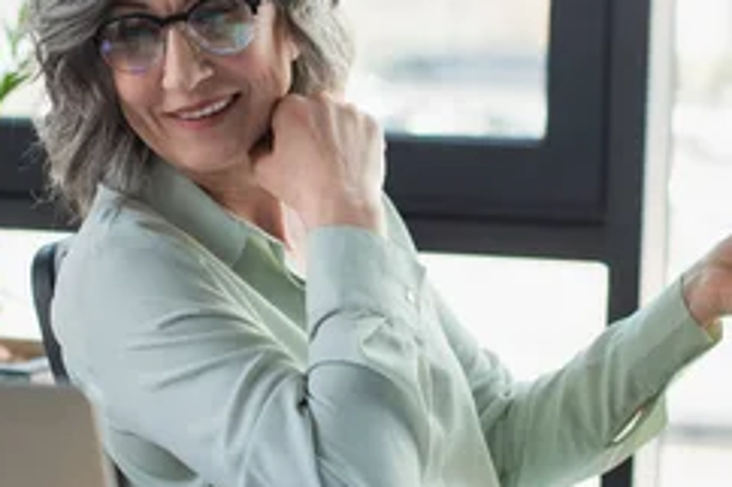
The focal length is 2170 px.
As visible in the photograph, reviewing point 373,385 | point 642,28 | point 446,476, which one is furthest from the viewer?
point 642,28

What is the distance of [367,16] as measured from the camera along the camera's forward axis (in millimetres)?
3272

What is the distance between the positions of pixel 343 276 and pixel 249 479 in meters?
0.21

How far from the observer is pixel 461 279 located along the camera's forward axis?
10.6 ft

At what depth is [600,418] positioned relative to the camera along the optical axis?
2.47 metres

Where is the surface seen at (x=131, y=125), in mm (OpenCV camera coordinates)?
(-249, -125, 2304)

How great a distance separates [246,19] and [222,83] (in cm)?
7

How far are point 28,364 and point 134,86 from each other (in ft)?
2.89

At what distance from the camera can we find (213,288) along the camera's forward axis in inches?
84.5

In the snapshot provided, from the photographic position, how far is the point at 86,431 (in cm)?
131

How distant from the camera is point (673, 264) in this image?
10.6ft

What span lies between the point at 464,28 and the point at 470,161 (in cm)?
20

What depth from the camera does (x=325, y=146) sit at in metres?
2.20

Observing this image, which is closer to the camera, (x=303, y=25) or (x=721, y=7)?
(x=303, y=25)

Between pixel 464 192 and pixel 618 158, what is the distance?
23cm

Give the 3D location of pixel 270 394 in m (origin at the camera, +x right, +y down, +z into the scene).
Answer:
(-0.09, 0.14, 1.99)

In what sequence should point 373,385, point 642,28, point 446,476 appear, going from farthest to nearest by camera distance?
point 642,28 > point 446,476 > point 373,385

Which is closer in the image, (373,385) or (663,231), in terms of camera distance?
(373,385)

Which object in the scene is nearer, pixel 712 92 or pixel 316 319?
pixel 316 319

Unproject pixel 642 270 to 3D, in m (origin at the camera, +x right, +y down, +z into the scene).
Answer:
(0.40, 0.04, 3.13)

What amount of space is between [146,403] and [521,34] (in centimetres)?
129

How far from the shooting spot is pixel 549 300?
321 centimetres

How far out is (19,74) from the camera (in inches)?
118
